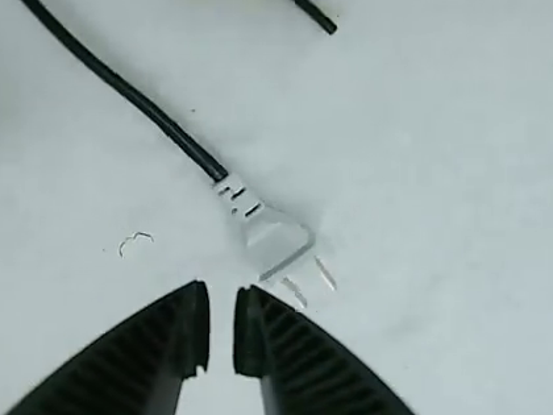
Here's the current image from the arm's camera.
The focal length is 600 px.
the loose two-prong plug located at (274, 240) camera depth: 20.6 cm
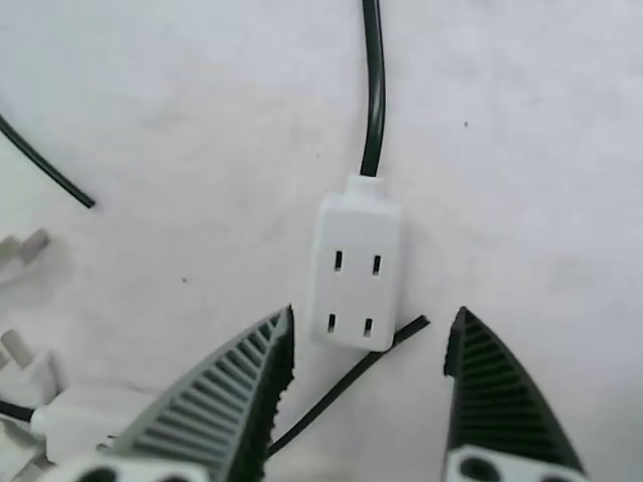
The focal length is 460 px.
the white plug located at (75, 427) camera depth: 15.8 cm
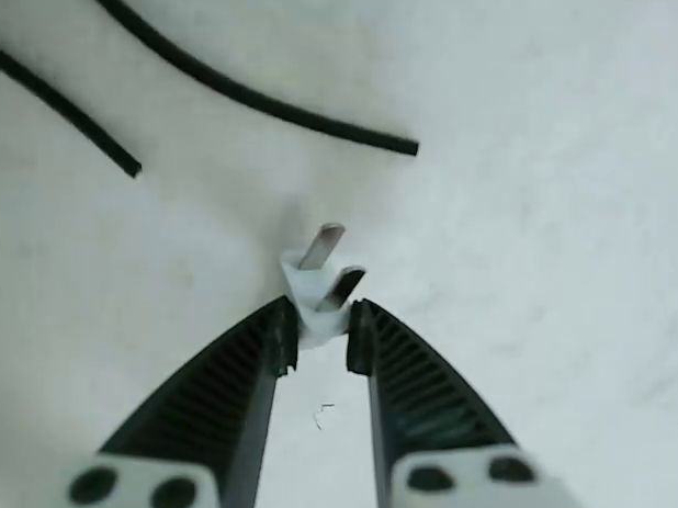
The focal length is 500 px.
the white worktop located at (554, 210) camera depth: 12.5 cm
